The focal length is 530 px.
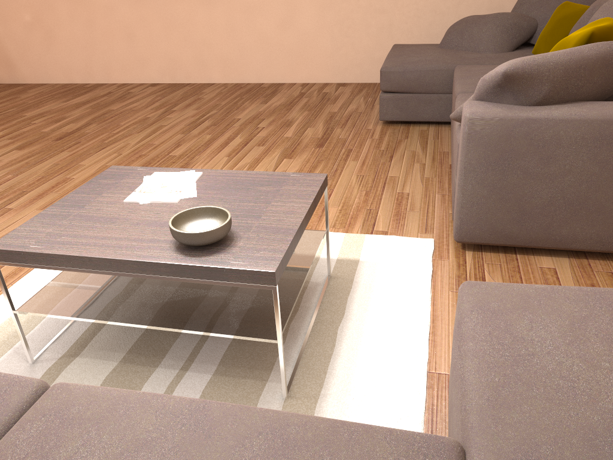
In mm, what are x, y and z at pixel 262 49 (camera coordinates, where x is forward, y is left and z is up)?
(6725, 557, 2286)

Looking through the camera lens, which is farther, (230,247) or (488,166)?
(488,166)

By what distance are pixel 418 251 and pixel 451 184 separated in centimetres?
100

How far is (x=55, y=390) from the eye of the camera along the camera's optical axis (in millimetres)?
1283

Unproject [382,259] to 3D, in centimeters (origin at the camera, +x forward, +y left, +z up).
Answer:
(279, -40, -16)

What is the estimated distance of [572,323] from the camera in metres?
1.37

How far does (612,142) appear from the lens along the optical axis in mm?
2393

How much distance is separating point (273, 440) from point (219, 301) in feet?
3.36

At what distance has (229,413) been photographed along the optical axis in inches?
46.4

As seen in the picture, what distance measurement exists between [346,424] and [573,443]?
449 mm

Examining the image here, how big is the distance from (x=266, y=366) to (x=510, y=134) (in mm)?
1535

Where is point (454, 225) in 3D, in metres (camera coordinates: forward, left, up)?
(2.78, -0.78, 0.02)

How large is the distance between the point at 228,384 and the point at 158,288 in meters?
0.49

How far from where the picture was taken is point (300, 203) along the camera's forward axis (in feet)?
7.06

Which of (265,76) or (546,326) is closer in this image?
(546,326)

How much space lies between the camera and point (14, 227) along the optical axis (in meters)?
3.41

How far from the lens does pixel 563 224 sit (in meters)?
2.62

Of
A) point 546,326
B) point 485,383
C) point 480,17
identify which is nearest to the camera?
point 485,383

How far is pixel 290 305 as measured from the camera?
2026mm

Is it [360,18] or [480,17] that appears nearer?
[480,17]

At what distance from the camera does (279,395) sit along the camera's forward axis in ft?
6.47

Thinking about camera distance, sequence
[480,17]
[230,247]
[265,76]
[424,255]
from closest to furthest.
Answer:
[230,247] < [424,255] < [480,17] < [265,76]

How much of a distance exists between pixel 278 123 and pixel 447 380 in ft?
12.1
